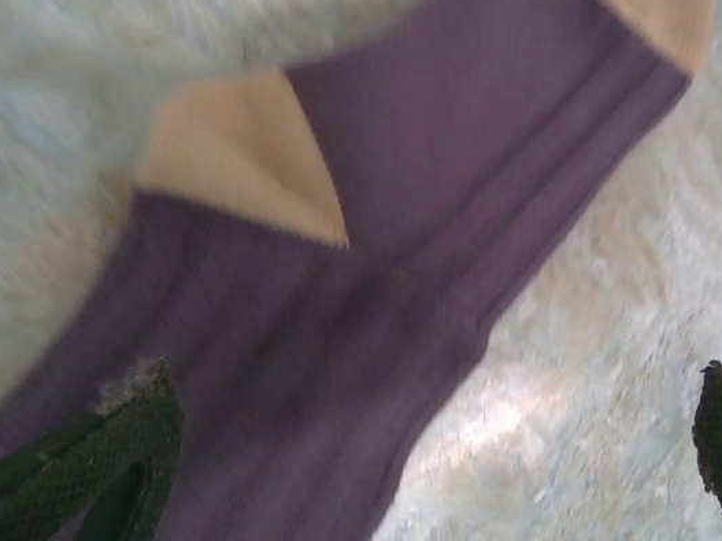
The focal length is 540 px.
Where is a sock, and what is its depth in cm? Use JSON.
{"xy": [344, 212], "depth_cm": 12.5}
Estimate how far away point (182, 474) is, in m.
0.109
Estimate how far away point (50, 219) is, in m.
0.117
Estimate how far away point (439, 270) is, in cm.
13.9
